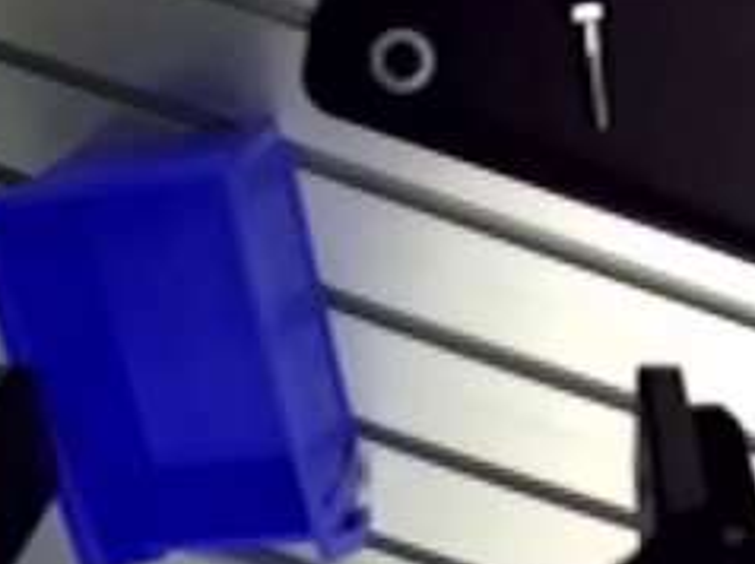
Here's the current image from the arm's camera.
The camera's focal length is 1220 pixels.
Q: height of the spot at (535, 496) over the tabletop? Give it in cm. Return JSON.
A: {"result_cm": 0.0}
